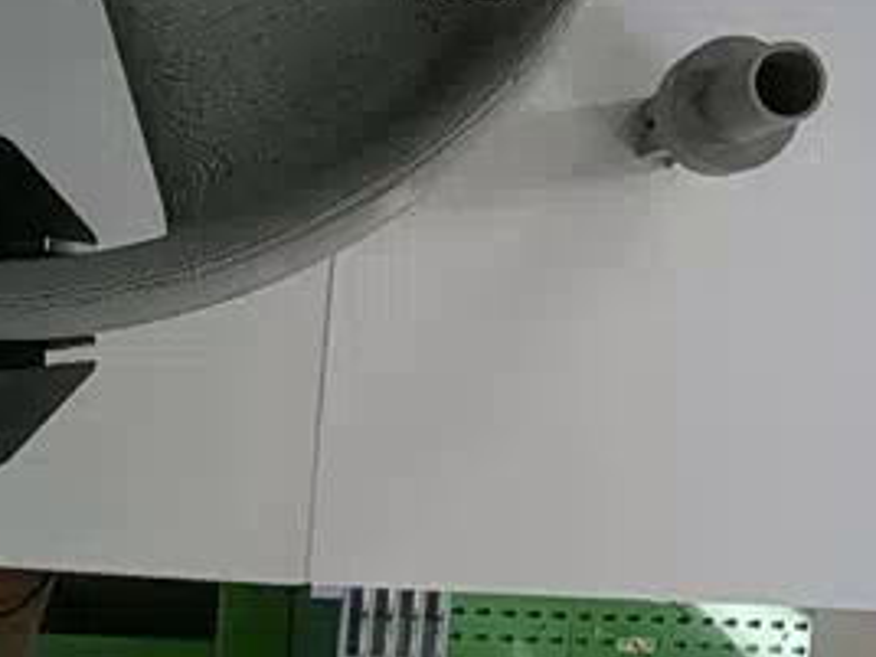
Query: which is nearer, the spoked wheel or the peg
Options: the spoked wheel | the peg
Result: the spoked wheel
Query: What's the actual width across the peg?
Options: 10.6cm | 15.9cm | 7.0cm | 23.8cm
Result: 7.0cm
